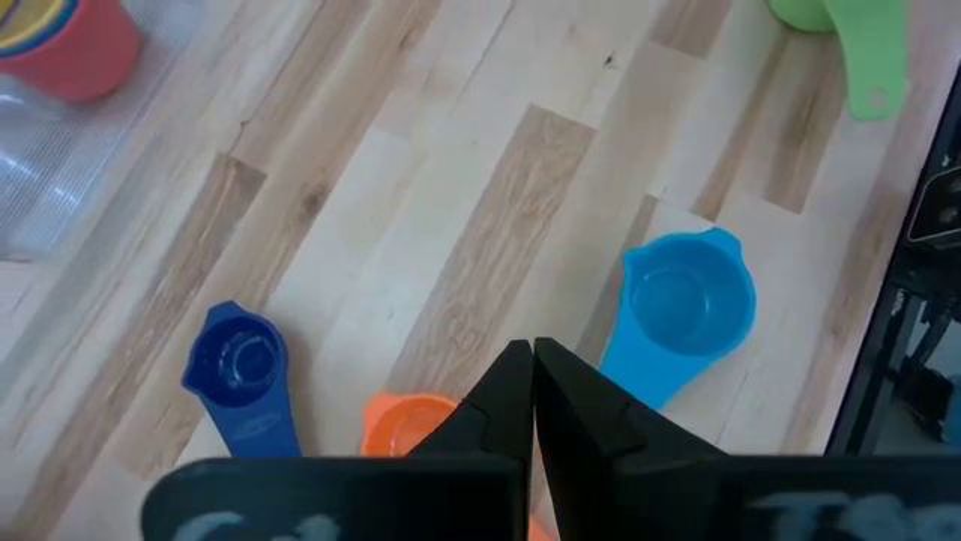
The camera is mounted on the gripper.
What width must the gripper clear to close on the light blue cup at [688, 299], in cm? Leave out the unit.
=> 6.5
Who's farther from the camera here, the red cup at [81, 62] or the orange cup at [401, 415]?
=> red cup
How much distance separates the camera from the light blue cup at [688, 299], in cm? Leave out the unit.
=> 27.7
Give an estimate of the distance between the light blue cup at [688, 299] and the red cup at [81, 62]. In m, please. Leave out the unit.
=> 0.395
